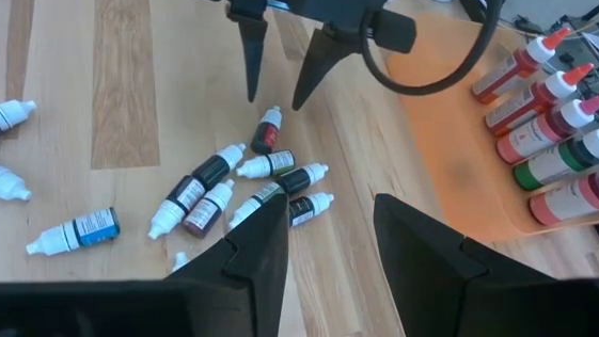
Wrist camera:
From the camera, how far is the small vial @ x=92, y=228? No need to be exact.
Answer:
21cm
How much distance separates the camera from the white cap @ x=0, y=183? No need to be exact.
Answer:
21cm
